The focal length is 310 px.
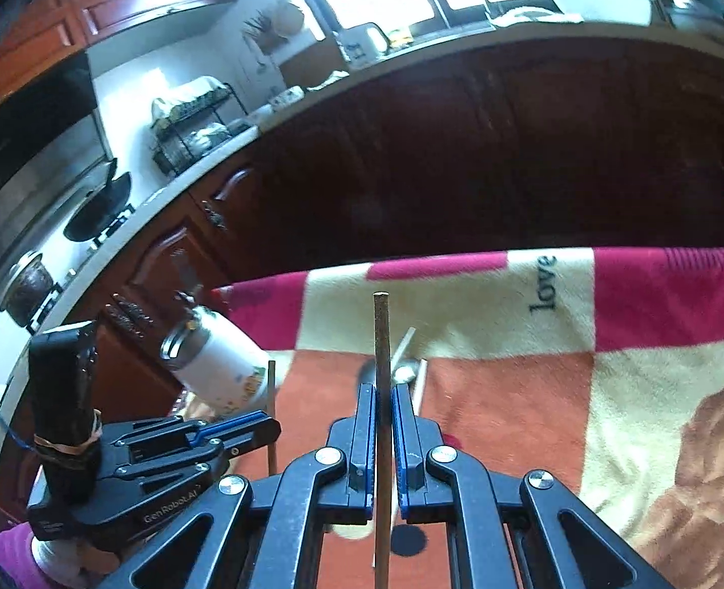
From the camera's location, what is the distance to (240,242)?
40.35 inches

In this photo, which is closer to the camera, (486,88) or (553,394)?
(553,394)

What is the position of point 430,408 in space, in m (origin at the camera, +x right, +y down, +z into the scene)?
(0.060, 0.102, 0.260)

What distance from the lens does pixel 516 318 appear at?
257 millimetres

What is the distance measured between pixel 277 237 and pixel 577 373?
1119 millimetres

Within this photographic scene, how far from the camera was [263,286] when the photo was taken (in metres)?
0.471

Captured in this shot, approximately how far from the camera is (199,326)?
0.303 metres

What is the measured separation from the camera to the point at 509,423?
0.708ft

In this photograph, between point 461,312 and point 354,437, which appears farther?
point 461,312

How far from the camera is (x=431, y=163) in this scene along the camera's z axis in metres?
0.890

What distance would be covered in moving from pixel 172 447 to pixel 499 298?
29.4 cm

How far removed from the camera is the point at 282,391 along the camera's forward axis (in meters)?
0.362

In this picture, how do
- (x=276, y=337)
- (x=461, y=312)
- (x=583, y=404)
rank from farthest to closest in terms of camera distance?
(x=276, y=337) → (x=461, y=312) → (x=583, y=404)

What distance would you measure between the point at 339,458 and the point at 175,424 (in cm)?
17.1

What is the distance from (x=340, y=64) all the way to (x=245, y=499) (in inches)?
62.38

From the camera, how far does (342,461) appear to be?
7.6 centimetres

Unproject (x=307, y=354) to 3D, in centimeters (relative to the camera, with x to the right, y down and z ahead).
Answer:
(-7.0, 7.5, 38.3)

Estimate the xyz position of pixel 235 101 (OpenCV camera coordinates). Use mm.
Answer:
(-671, -1023, 1320)

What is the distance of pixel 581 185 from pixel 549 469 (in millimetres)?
839

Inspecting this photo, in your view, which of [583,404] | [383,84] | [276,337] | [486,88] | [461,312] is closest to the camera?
[583,404]

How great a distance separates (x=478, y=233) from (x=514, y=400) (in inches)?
34.58

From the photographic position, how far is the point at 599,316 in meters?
0.209

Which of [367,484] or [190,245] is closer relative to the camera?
[367,484]
